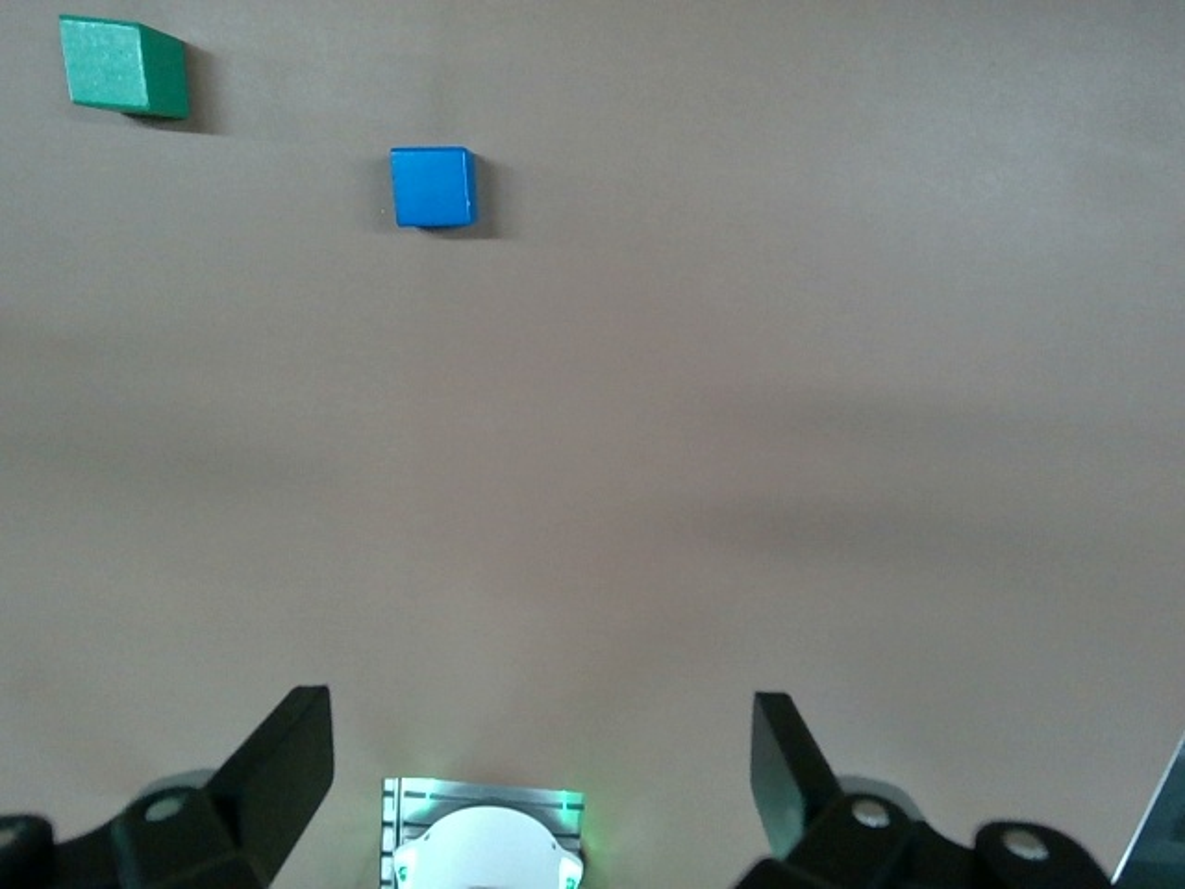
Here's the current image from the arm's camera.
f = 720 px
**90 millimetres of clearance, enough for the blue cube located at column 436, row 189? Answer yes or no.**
yes

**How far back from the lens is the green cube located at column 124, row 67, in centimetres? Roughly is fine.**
around 44 centimetres

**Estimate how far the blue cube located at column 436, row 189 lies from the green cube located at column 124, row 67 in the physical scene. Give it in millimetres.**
around 201 millimetres

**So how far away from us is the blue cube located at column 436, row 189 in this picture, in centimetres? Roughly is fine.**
around 47 centimetres

